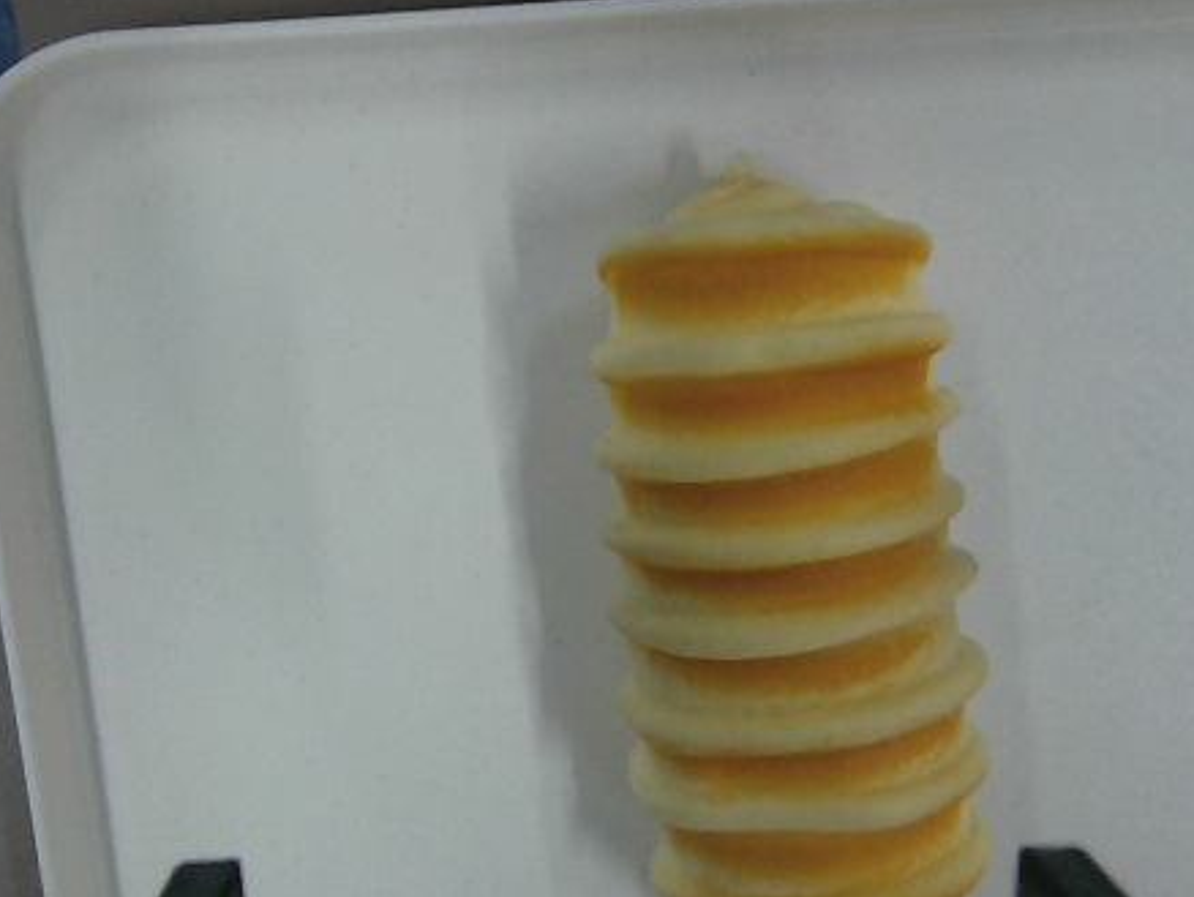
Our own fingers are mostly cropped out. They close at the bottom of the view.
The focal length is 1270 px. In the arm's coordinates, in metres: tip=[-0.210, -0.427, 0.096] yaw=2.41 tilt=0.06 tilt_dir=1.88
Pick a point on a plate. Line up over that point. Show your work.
Plate: pixel (279, 295)
Going straight down, the gripper lands at: (562, 639)
Offset right in the picture ≈ -0.053 m
Offset up in the picture ≈ 0.072 m
Picture right, in the arm's axes = (cos(yaw), sin(yaw)) = (cos(2.41), sin(2.41)) = (-0.744, 0.668)
Picture up, in the arm's axes = (-sin(yaw), cos(yaw)) = (-0.668, -0.744)
Move = offset right × picture right + offset up × picture up = -0.053 × (-0.744, 0.668) + 0.072 × (-0.668, -0.744) = (-0.009, -0.089) m
Goal = tip + move = (-0.210, -0.427) + (-0.009, -0.089) = (-0.219, -0.516) m
Length of the move = √((-0.009)² + (-0.089)²) = 0.089 m
Lined up before the move (within 0.02 m)? 0.089 ≥ 0.02, so no
